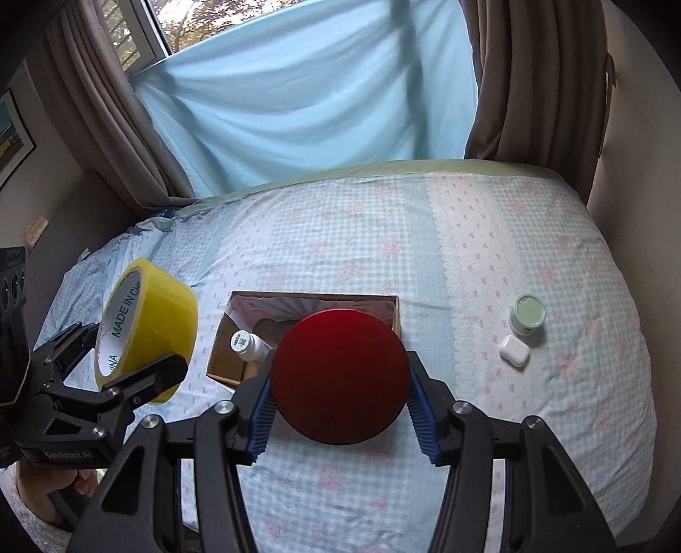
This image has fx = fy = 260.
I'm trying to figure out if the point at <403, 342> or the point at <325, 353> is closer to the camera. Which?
the point at <325, 353>

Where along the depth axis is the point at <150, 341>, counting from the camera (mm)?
about 116 mm

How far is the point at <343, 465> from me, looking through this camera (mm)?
about 355 mm

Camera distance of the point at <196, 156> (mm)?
about 977 mm

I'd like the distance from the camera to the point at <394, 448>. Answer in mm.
about 356 mm

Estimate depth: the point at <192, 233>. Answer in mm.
about 812 mm

